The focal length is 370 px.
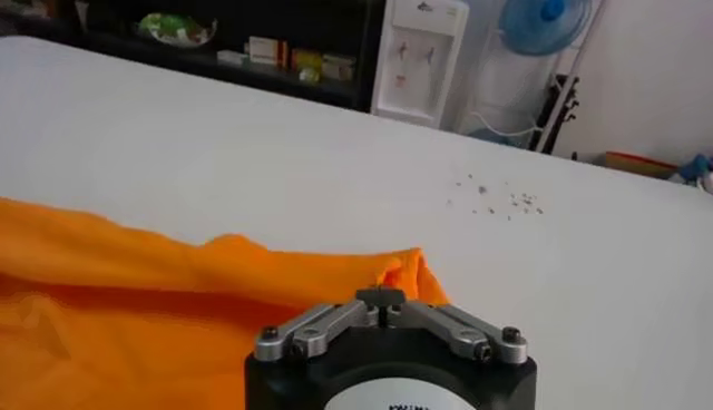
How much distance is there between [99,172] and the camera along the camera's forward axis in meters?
0.386

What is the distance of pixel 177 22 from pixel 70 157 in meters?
1.587

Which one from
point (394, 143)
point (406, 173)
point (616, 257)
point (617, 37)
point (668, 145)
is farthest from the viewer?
point (668, 145)

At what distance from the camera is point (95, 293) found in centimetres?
26.7

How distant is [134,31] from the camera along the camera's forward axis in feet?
5.824

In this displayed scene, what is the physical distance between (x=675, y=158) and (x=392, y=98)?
135.5 cm

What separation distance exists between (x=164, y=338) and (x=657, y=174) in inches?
82.86

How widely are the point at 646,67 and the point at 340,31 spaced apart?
1316 millimetres

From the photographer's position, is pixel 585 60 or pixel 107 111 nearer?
pixel 107 111

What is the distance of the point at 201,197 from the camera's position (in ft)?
1.225

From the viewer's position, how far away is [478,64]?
1.662 meters

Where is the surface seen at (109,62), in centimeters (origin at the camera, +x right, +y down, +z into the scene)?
(-43.4, -25.2, 63.2)

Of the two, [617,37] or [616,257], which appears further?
[617,37]

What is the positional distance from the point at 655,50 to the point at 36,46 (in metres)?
1.984

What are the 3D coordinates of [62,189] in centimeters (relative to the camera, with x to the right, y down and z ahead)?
(-29.0, -1.8, 35.5)

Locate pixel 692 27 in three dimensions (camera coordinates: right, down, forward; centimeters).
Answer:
(127.9, -69.9, 141.7)

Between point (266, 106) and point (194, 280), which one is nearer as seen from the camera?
point (194, 280)

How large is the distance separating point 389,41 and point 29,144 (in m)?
1.201

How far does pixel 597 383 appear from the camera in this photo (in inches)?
10.36

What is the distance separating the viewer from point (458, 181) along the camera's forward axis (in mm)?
465

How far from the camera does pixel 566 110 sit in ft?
5.124

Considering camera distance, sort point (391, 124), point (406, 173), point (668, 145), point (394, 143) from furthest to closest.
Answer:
point (668, 145) > point (391, 124) > point (394, 143) > point (406, 173)

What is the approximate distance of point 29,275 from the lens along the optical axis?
0.845 ft
